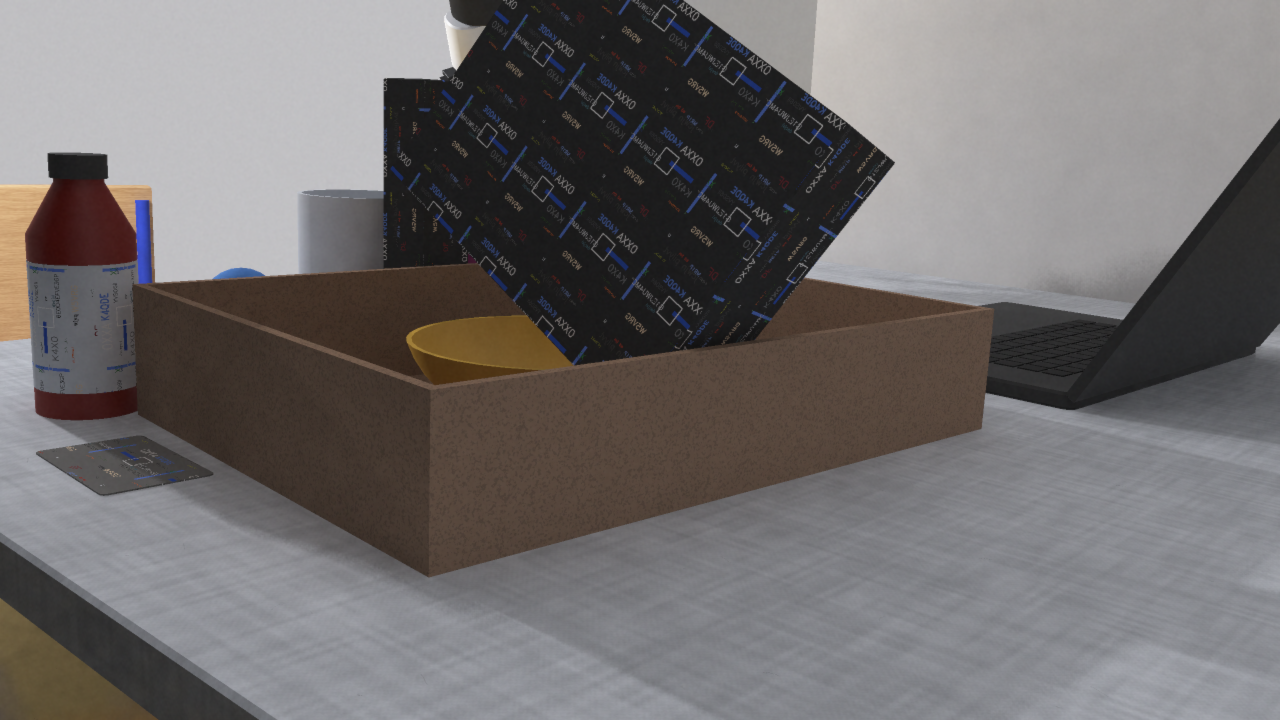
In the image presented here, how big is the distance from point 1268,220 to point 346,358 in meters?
0.61

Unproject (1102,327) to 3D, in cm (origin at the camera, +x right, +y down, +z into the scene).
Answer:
(41.3, -2.9, 105.6)

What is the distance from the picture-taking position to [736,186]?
54.2 centimetres

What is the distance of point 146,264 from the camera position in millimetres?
2523

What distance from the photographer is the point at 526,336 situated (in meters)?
0.76

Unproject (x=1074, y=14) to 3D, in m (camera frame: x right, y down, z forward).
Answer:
(0.485, -0.386, 1.319)

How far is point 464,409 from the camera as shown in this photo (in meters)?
0.46

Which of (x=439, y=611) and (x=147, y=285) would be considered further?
(x=147, y=285)

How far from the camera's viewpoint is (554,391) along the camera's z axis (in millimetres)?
487

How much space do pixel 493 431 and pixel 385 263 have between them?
15.34 inches

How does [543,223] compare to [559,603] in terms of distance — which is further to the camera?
[543,223]

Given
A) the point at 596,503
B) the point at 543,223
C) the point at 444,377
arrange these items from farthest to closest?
the point at 444,377
the point at 543,223
the point at 596,503

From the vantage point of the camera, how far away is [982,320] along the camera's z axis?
0.71m

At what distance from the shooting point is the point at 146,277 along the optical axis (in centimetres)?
252.8

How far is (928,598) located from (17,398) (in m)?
0.54

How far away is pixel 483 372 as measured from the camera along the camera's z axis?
2.026ft

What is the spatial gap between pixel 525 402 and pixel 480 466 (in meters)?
0.03

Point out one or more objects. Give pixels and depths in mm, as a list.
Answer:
- bottle [81,294]: 643 mm
- laptop [1171,319]: 793 mm
